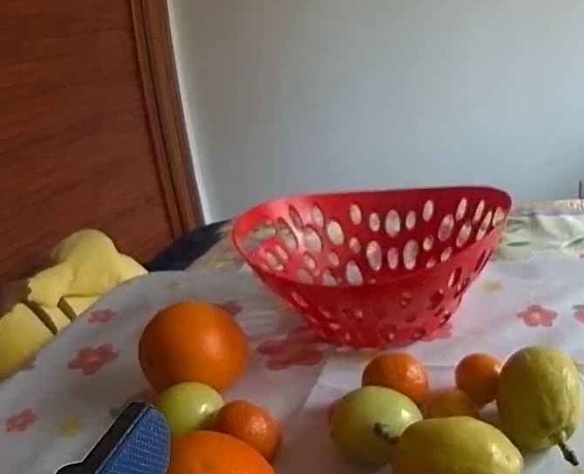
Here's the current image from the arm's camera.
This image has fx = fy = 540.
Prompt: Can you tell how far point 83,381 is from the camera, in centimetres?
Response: 47.3

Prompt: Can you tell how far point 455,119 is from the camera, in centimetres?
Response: 210.9

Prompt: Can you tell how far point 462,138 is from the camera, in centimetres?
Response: 212.8

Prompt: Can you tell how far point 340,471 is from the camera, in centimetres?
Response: 31.3

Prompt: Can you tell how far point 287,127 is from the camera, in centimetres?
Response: 238.9

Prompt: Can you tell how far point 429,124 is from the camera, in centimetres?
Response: 215.9

